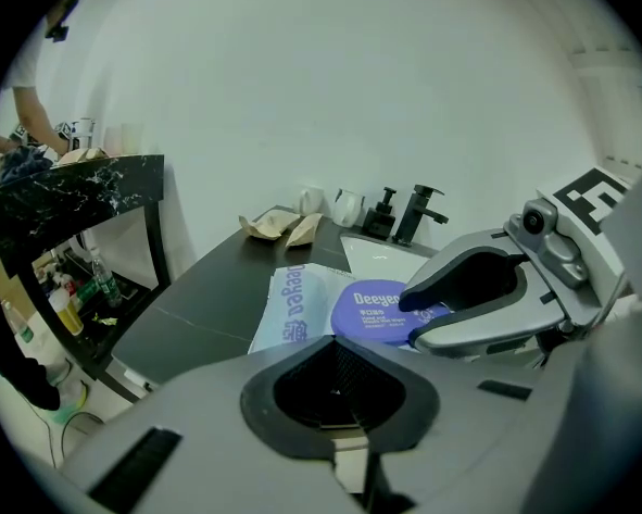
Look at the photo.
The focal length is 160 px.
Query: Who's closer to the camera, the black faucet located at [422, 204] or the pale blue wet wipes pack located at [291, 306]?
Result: the pale blue wet wipes pack
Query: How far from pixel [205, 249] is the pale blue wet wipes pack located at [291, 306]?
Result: approx. 572 mm
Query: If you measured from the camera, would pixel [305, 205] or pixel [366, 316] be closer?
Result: pixel [366, 316]
